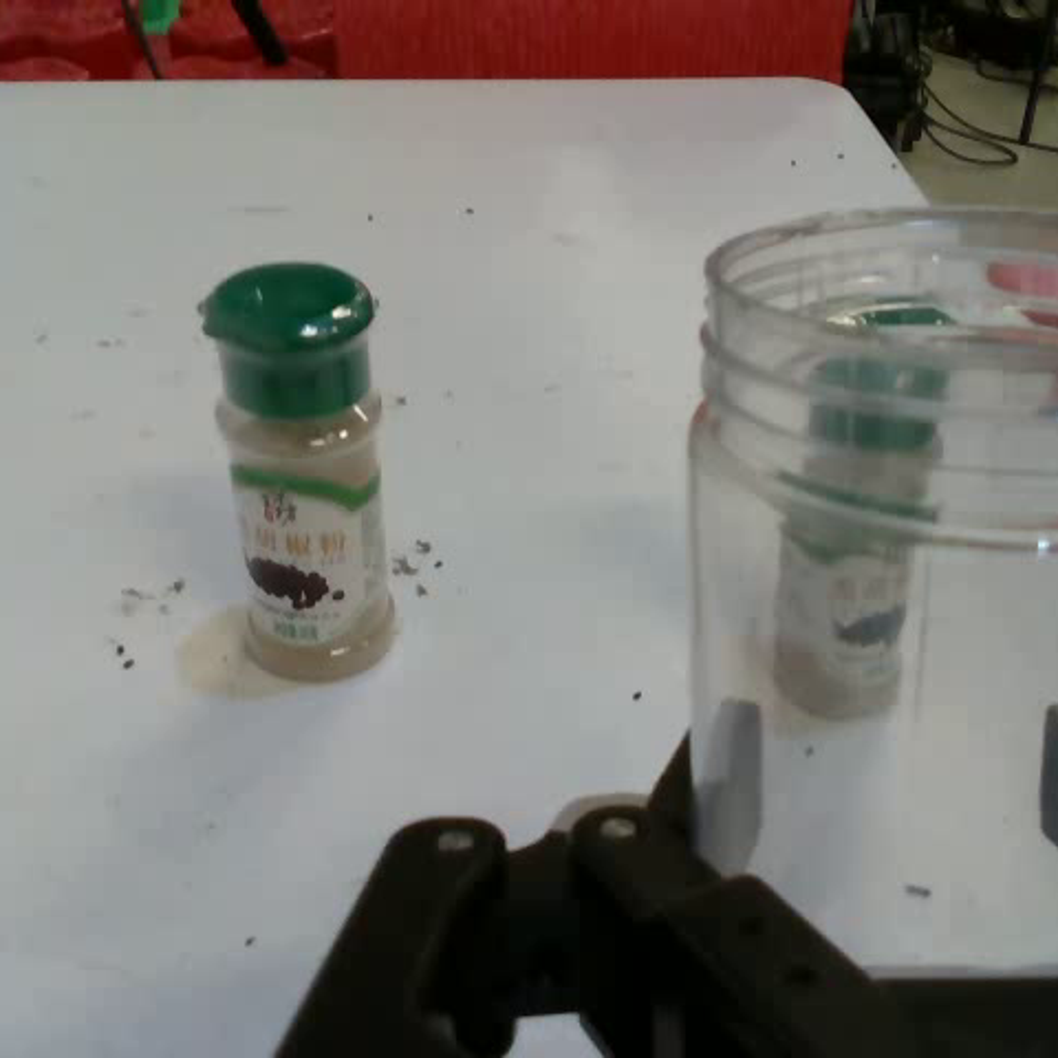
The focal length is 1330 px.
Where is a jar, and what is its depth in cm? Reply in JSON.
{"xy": [300, 406], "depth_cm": 30.2}
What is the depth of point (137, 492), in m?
0.413
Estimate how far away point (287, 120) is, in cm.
66.5
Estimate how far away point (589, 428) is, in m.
0.452
